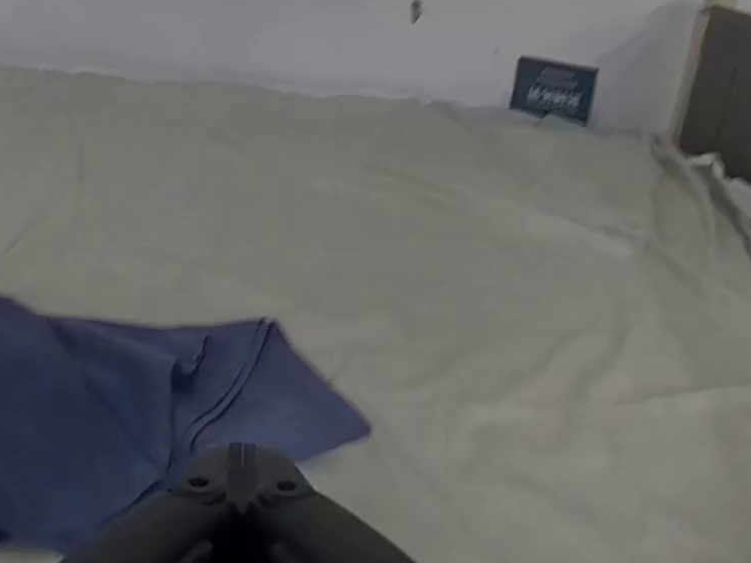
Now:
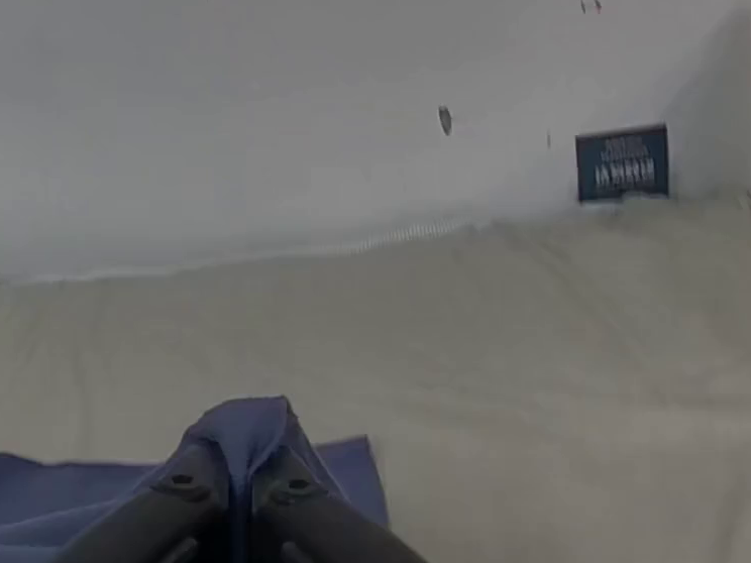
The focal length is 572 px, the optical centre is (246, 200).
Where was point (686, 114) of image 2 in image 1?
[617, 66]
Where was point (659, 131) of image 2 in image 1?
[591, 73]
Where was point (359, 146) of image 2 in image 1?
[340, 12]
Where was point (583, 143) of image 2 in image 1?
[525, 63]
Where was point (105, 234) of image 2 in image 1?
[96, 41]
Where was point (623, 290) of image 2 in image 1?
[533, 157]
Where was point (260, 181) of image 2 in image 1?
[248, 21]
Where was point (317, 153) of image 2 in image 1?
[302, 9]
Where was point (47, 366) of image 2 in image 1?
[41, 117]
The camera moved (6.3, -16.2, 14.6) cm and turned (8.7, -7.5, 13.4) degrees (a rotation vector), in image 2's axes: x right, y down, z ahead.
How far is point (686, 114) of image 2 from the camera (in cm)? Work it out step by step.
Same point in image 1: (617, 66)
Lens distortion: too large to triangulate
Depth by eye ≈ 78.8 cm
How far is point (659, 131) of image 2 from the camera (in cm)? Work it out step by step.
Same point in image 1: (591, 73)
Lens distortion: too large to triangulate
Depth by eye ≈ 80.9 cm
